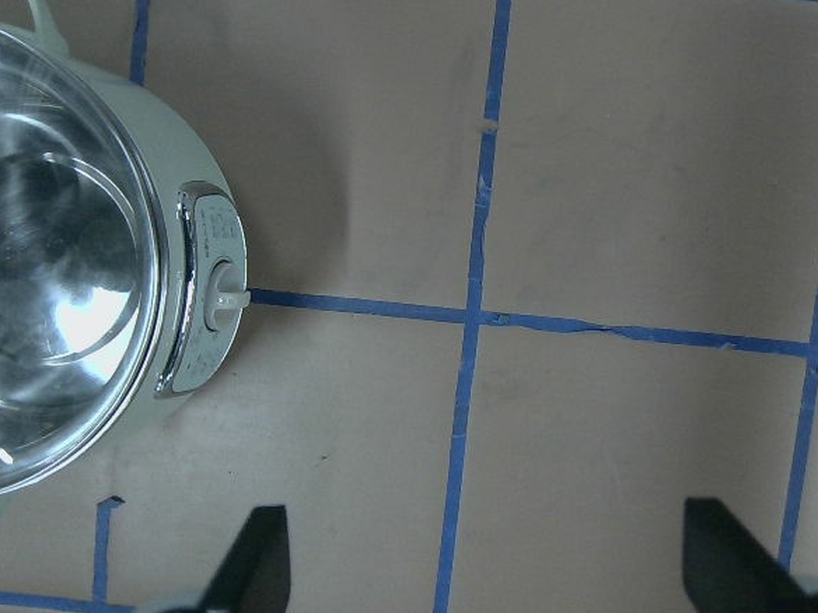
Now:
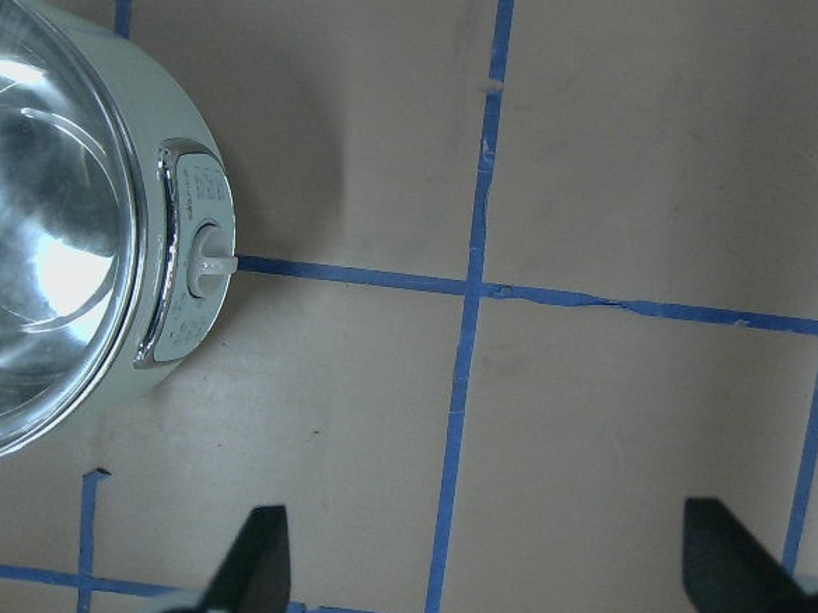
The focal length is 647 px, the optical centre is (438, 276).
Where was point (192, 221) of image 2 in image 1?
[209, 259]
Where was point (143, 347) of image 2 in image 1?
[163, 379]
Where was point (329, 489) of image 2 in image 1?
[337, 513]
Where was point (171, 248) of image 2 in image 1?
[190, 284]
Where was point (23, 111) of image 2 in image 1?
[45, 155]
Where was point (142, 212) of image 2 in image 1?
[163, 250]
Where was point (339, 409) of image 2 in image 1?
[346, 435]
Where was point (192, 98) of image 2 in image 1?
[204, 141]
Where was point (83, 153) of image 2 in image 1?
[103, 195]
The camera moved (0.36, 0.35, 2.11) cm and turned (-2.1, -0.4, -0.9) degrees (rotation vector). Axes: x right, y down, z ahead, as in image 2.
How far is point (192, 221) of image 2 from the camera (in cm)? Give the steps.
In image 1: (209, 259)
Lens distortion: small
With the camera's turn undone = (209, 259) rotated by (2.1, 0.4, 0.9) degrees = (214, 232)
Disparity in x = 214 - 192 = 22 px
Pixels from centre = 214 - 438 = -224 px
Depth = (focal length * move right - pixels from centre * move ahead) / disparity = (647 * 0.36 - (-224) * 2.11) / 22 = (232.92 - (-472.64)) / 22 = 705.56 / 22 = 32.1 cm
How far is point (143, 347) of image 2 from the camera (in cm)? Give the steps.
In image 1: (163, 379)
Lens distortion: small
With the camera's turn undone = (163, 379) rotated by (2.1, 0.4, 0.9) degrees = (168, 350)
Disparity in x = 168 - 143 = 25 px
Pixels from centre = 168 - 438 = -270 px
Depth = (focal length * move right - pixels from centre * move ahead) / disparity = (647 * 0.36 - (-270) * 2.11) / 25 = (232.92 - (-569.7)) / 25 = 802.62 / 25 = 32.1 cm
